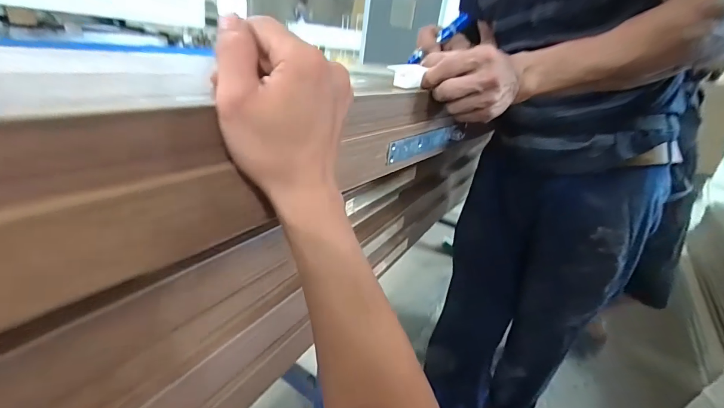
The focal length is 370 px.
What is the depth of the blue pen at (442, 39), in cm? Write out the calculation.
Edge pixels: (409, 64), (469, 16)
True size parallel to the image plane ~ 12.0 cm
Apparent size = sqrt((469 - 409)**2 + (64 - 16)**2) = 77 px
Distance = focal length * true size / apparent size = 370 * 12.0 / 77 = 57.7 cm
